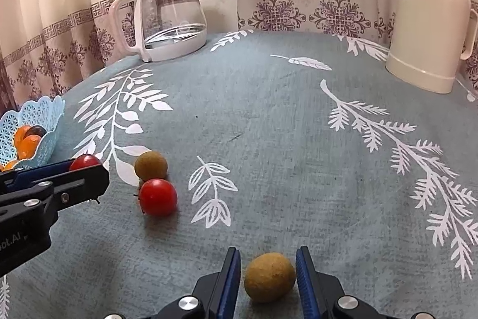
With x increasing toward the image's left edge, which of the red tomato near [158, 199] or the small yellow fruit near [271, 274] has the smaller x?
1: the red tomato 2: the small yellow fruit
Answer: 2
Turned a quarter turn clockwise, would the red tomato near [158, 199] sit above the small yellow fruit near [271, 274] in the picture?
1: yes 2: no
Answer: 1
